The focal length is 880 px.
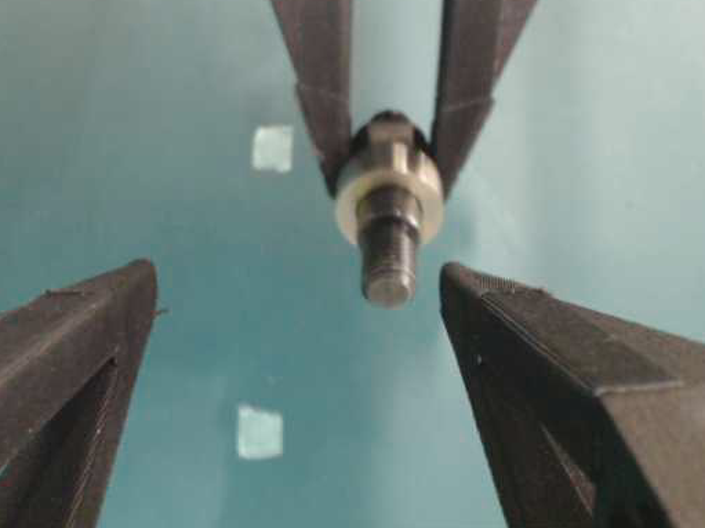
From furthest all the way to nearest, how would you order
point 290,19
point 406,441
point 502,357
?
1. point 406,441
2. point 290,19
3. point 502,357

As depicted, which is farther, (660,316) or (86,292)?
(660,316)

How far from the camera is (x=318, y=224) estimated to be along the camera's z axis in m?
0.268

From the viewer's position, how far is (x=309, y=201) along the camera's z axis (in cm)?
26.9

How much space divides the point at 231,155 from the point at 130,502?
0.349 feet

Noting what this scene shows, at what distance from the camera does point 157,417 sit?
24.2 cm

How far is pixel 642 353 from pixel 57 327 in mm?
69

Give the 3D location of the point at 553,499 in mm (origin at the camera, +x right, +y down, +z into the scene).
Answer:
(27, 32, 120)

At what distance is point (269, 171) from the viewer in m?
0.271

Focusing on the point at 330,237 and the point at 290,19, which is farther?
the point at 330,237

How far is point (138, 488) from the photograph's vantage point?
0.235 meters

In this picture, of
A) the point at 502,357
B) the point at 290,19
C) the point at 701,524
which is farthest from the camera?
the point at 290,19

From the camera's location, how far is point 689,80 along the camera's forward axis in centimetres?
30.5

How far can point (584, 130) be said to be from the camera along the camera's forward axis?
29.2cm

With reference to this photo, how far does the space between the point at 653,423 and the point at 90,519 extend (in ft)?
0.275

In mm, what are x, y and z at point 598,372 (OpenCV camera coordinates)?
(25, 11, 91)

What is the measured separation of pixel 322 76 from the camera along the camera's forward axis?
7.00 inches

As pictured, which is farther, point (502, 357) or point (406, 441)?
point (406, 441)

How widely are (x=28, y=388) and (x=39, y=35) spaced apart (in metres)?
0.212

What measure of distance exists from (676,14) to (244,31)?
155mm

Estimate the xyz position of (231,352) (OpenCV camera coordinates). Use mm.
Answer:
(-35, 25, 251)

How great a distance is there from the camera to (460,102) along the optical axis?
181 mm

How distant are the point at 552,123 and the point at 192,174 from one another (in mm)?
119
